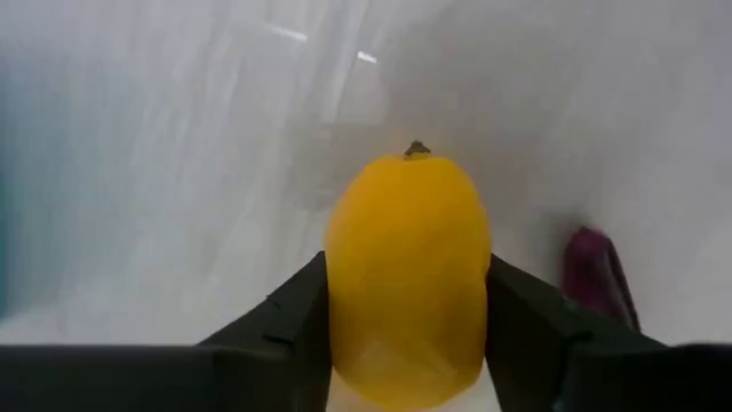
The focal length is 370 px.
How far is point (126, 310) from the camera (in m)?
0.149
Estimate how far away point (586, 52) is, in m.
0.102
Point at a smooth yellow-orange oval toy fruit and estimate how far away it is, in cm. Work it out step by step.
Pixel: (407, 238)
Edges: (328, 280), (487, 271)
Apparent span = sqrt((487 - 328)^2 + (280 - 271)^2) = 159 px
Actual span: about 3.7 cm
Depth = focal length * actual span / apparent span = 370 * 3.7 / 159 = 8.6 cm
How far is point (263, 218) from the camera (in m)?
0.129
